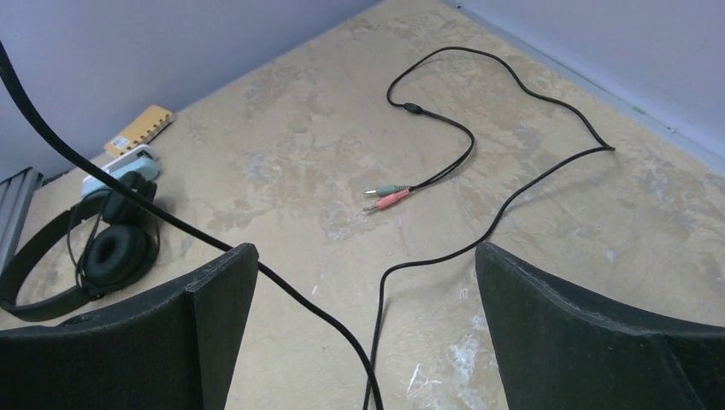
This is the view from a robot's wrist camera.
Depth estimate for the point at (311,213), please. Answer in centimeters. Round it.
Approx. 38 centimeters.
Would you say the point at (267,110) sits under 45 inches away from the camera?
Yes.
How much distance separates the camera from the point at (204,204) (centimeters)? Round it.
Approx. 44 centimeters.
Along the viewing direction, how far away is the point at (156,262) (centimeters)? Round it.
Approx. 41 centimeters.
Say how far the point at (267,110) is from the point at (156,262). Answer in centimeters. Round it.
Approx. 24 centimeters.
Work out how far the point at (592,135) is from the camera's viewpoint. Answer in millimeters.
Approx. 336 millimeters.
